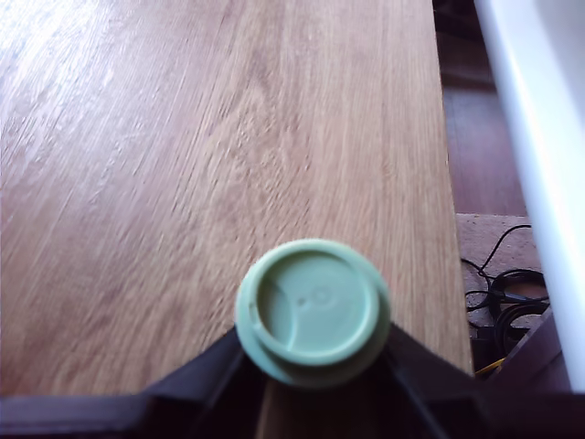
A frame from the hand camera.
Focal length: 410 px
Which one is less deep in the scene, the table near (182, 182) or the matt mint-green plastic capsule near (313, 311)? The matt mint-green plastic capsule
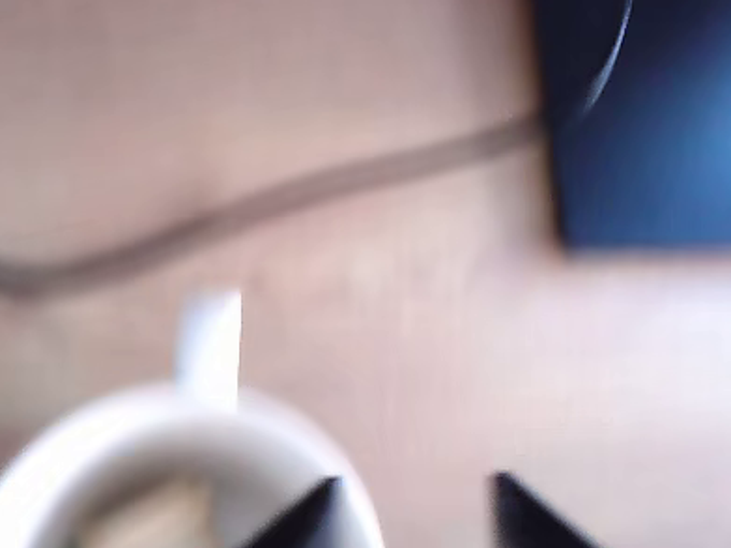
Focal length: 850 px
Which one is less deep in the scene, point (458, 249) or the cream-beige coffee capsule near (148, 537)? The cream-beige coffee capsule near (148, 537)
